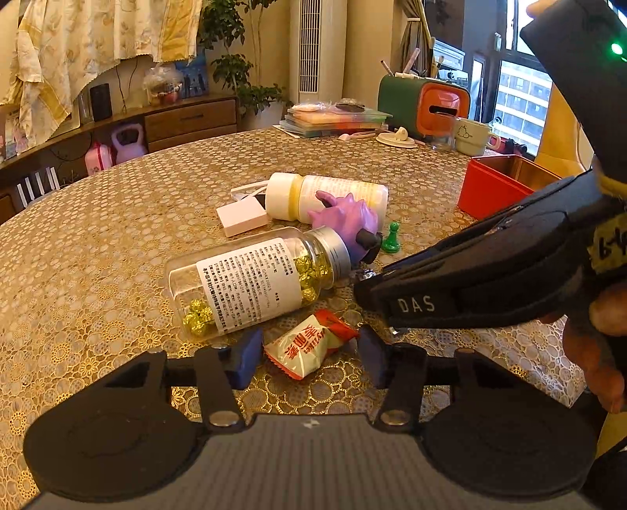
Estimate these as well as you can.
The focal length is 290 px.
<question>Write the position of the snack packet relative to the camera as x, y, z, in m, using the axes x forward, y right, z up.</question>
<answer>(0.148, -0.006, -0.047)</answer>
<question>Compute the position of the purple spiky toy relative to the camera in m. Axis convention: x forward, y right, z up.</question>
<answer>(0.197, 0.030, 0.028)</answer>
